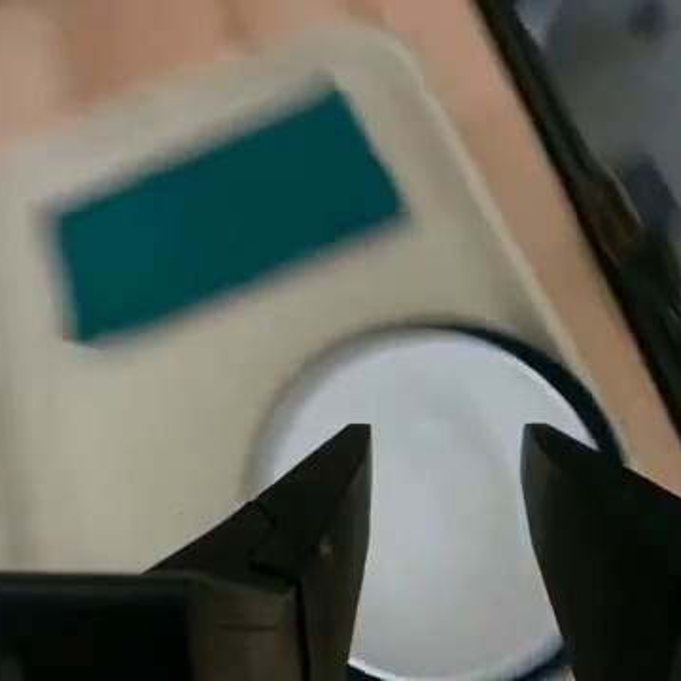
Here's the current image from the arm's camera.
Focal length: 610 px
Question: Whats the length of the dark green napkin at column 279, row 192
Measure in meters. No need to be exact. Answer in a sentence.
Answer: End to end, the dark green napkin at column 279, row 192 spans about 0.23 metres.

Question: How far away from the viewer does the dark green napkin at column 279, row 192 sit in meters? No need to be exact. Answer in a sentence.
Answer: The picture puts the dark green napkin at column 279, row 192 at a depth of 0.42 metres.

